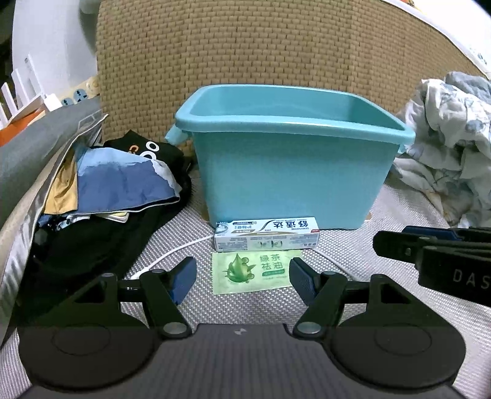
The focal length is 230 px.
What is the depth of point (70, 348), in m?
0.041
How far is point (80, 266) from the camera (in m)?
0.204
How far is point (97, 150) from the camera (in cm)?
31.0
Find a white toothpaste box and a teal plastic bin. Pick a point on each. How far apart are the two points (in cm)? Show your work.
White toothpaste box: at (266, 235), depth ≈ 25.6 cm
Teal plastic bin: at (291, 181), depth ≈ 24.0 cm
Difference in the image plane ≈ 6.4 cm
Depth difference = 25.6 - 24.0 = 1.6 cm
Distance = sqrt(difference in the image plane^2 + depth difference^2) = sqrt(6.4^2 + 1.6^2) = 6.6 cm
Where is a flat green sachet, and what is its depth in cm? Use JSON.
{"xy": [256, 270], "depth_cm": 24.5}
